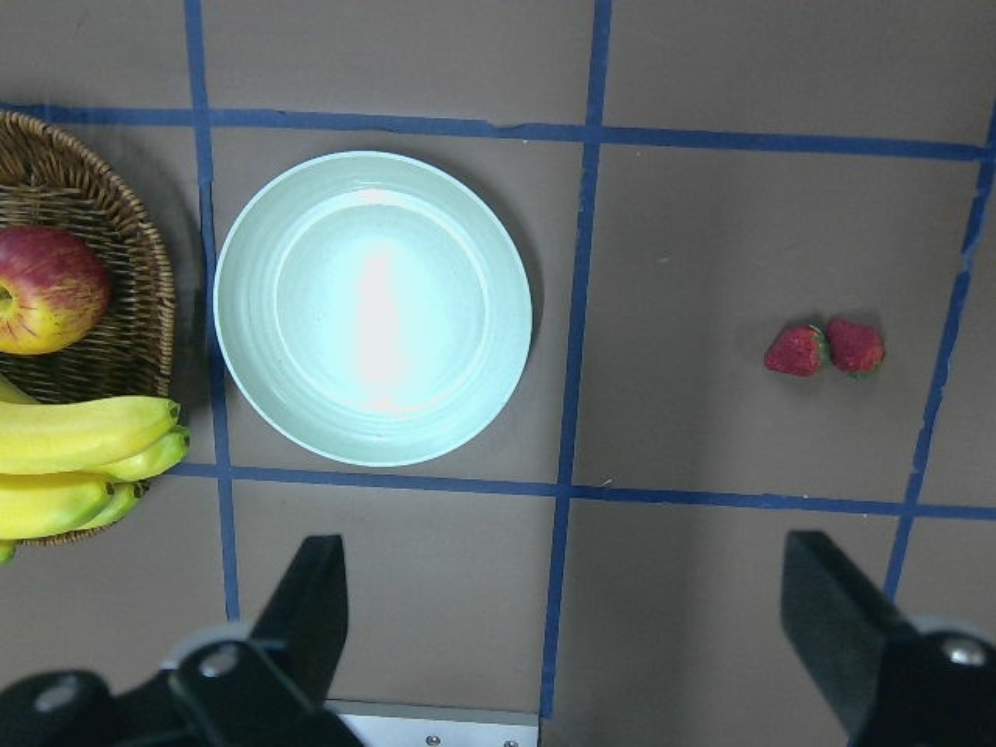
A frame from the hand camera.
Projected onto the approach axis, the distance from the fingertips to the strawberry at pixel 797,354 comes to 29.8cm.
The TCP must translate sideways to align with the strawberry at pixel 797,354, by 15.9cm right.
